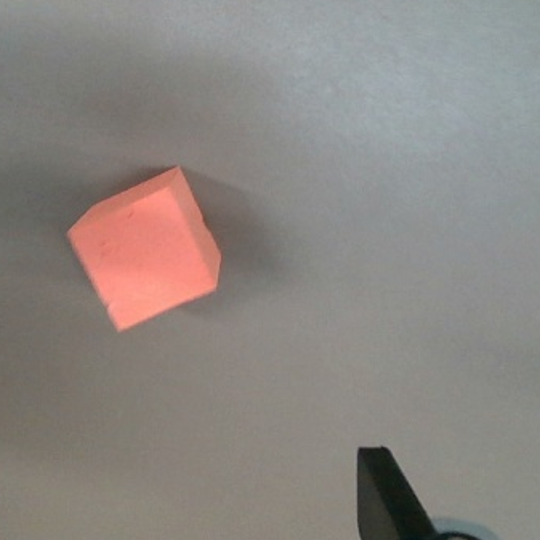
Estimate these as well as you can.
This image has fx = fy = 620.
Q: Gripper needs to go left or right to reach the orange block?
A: left
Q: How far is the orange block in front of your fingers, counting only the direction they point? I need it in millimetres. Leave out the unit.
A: 158
